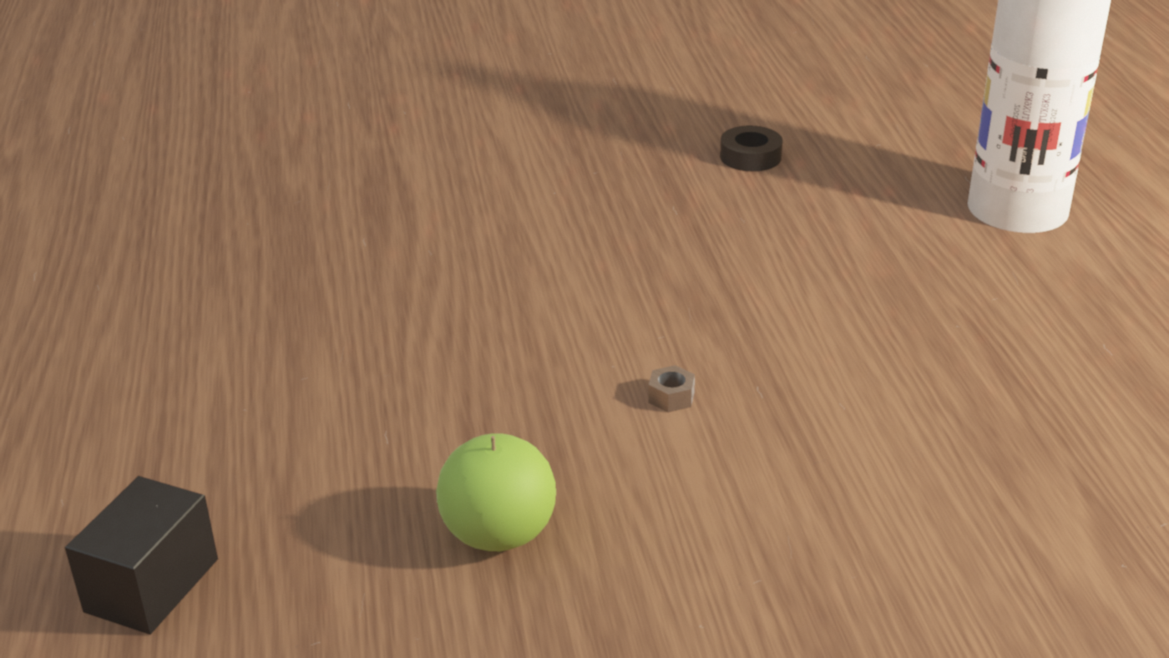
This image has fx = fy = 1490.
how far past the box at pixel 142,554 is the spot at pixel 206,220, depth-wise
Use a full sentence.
The front-to-back separation from the box at pixel 142,554 back to the spot at pixel 206,220 is 44.3 cm.
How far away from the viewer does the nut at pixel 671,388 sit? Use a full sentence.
From the viewpoint of this photo, the nut at pixel 671,388 is 109.1 cm away.
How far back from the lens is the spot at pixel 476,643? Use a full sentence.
The spot at pixel 476,643 is at a depth of 90.7 cm.
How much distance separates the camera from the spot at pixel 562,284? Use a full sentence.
Seen from the camera, the spot at pixel 562,284 lies at a depth of 124.2 cm.
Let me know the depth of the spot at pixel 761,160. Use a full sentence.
Relative to the camera, the spot at pixel 761,160 sits at a depth of 139.4 cm.
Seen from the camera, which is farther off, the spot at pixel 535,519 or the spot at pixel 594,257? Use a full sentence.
When the spot at pixel 535,519 and the spot at pixel 594,257 are compared by camera distance, the farther is the spot at pixel 594,257.
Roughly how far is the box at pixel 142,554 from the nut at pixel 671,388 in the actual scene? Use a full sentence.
The straight-line distance between the box at pixel 142,554 and the nut at pixel 671,388 is 39.5 cm.
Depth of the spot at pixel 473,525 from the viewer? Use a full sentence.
Measured from the camera, the spot at pixel 473,525 is 93.7 cm away.
